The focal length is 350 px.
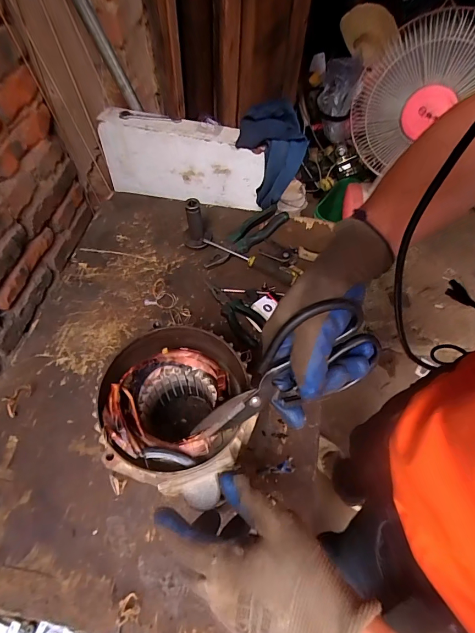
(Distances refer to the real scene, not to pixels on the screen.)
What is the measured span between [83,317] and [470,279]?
1.710 metres

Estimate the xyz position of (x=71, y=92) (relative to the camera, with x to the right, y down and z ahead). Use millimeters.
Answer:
(-366, -496, 771)

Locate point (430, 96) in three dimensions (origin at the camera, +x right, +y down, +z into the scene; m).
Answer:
(0.500, -0.570, 0.908)

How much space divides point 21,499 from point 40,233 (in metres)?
0.599

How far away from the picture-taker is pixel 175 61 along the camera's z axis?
82.6 cm

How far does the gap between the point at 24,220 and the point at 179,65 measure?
1.684 feet

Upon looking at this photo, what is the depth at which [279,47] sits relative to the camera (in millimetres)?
1080

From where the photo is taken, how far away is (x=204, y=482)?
327 millimetres

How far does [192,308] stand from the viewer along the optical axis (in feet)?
1.936

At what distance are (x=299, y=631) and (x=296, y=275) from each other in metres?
0.470

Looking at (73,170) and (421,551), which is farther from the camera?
(73,170)

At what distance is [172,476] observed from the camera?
0.315m

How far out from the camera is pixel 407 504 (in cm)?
35.2

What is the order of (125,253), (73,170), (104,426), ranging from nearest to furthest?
(104,426), (125,253), (73,170)

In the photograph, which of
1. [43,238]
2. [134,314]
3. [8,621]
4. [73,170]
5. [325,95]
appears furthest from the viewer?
[325,95]

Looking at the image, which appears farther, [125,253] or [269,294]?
[125,253]

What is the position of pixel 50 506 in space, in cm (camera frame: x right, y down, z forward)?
(-23.8, 24.2, 44.4)

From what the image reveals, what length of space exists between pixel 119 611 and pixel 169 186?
714mm

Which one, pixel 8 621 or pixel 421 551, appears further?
pixel 8 621

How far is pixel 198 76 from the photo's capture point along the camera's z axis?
889 mm

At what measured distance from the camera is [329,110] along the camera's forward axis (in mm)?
1843

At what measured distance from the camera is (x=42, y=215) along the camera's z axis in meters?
0.815

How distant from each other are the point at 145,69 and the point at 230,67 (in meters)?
0.219
